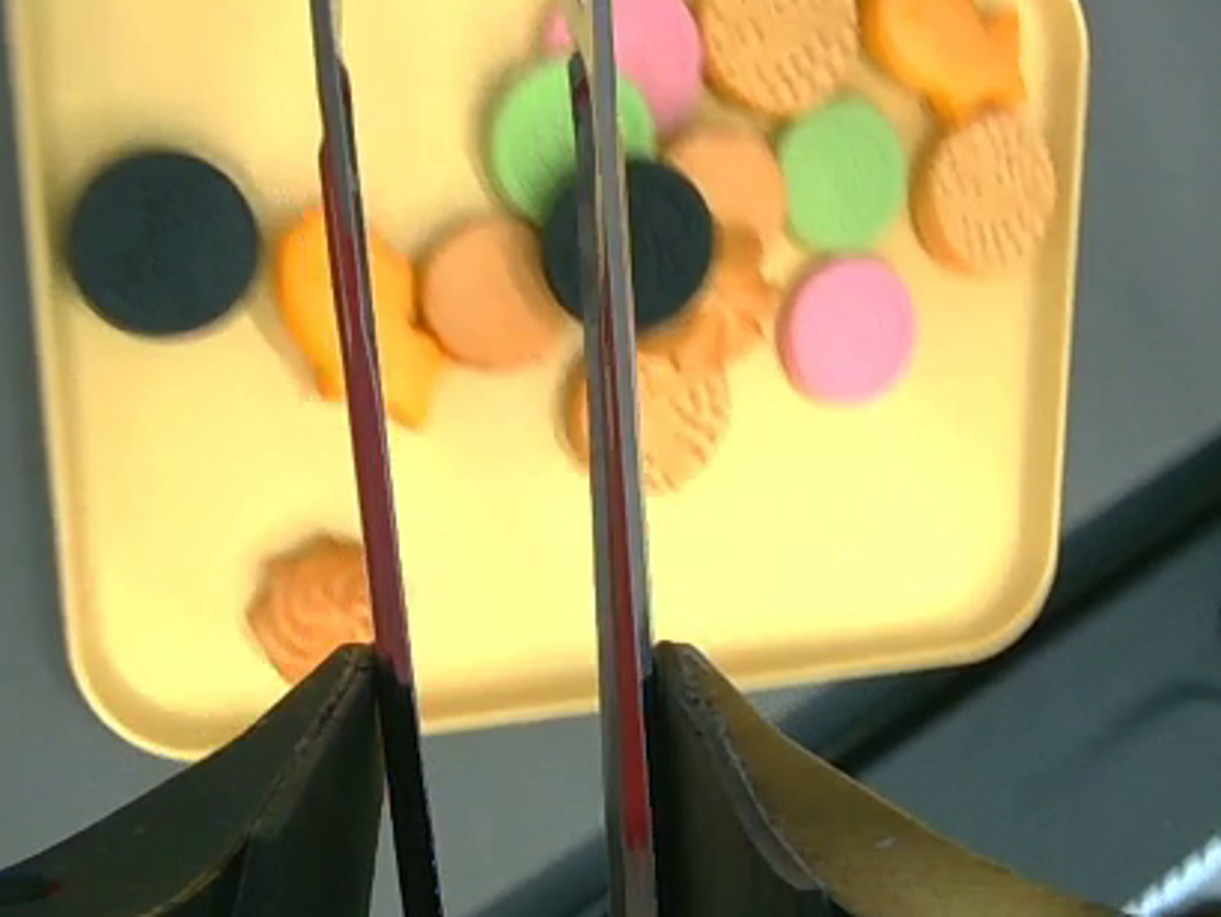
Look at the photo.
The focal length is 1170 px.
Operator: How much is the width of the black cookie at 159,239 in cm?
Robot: 4.5 cm
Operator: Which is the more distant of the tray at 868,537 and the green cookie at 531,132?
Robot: The more distant is the tray.
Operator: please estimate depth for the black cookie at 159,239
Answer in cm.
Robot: The black cookie at 159,239 sits about 28.1 cm away.
